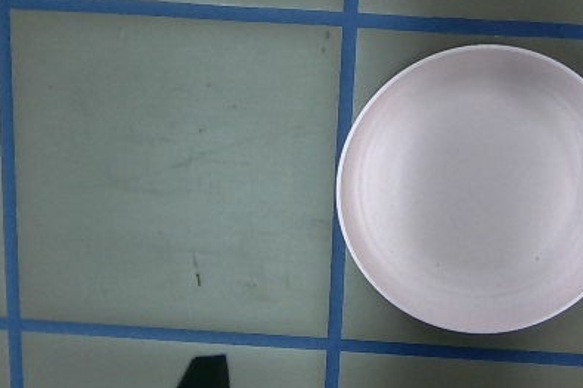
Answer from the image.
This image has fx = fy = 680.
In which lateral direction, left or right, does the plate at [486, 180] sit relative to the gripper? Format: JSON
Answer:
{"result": "right"}
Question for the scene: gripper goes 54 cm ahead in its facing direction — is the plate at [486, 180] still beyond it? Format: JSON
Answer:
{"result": false}
